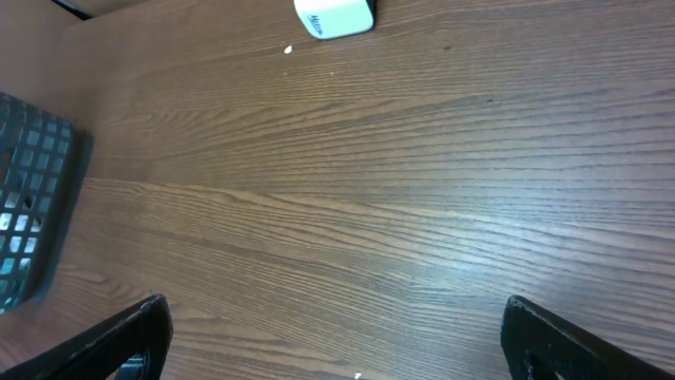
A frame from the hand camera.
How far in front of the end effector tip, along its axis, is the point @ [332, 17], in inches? 15.3 in.
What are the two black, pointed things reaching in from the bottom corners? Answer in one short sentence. They are the fingers of the gripper.
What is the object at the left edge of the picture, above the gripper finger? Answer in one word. Basket
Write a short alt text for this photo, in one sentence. A mostly bare wooden surface seen between two black gripper fingers, with part of a plastic basket on the left and a white object at the top.
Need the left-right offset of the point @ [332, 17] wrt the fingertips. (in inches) Left by 0.2 in.
